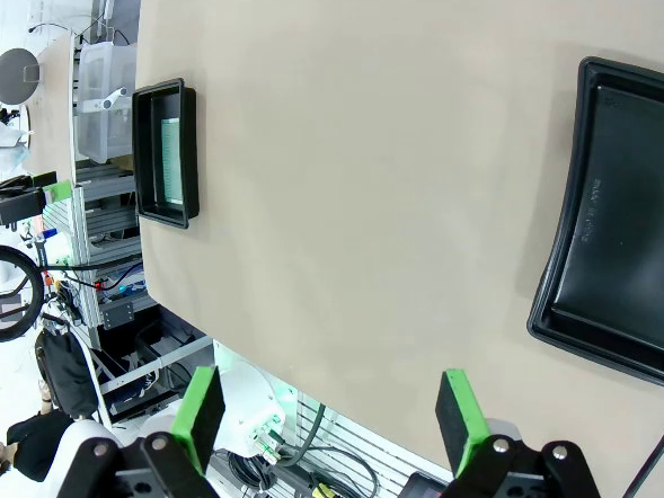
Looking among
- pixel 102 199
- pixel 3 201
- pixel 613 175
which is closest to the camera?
pixel 613 175

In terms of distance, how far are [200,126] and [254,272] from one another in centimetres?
19.6

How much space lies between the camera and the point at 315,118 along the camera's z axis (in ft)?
1.192

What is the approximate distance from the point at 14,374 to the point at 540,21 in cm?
310.0

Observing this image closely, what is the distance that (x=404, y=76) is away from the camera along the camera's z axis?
0.301 meters

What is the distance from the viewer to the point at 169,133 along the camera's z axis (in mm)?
515

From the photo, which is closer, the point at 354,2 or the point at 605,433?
the point at 605,433

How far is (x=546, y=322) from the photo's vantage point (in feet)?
0.820

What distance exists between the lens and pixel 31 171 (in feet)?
5.469

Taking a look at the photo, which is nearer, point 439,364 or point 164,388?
point 439,364

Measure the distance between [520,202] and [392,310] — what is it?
151 millimetres

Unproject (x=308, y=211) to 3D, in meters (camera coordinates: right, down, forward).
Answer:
(-0.023, -0.037, 0.394)

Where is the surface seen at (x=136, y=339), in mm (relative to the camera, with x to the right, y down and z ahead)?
(-1325, 608, 2471)

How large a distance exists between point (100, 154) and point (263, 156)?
140.4cm

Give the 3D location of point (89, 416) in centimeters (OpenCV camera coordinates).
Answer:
(-113.2, 77.2, 152.6)

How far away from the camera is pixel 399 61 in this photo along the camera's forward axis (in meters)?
0.299

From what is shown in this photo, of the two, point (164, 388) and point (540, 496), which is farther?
point (164, 388)

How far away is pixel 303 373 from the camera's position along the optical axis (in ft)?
1.496

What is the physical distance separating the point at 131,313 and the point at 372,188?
163.3 cm

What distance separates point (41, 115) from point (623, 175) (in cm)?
196.6

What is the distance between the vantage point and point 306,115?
369 millimetres

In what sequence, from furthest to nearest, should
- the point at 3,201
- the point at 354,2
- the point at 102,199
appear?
the point at 102,199 → the point at 3,201 → the point at 354,2

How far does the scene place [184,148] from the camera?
1.508 ft
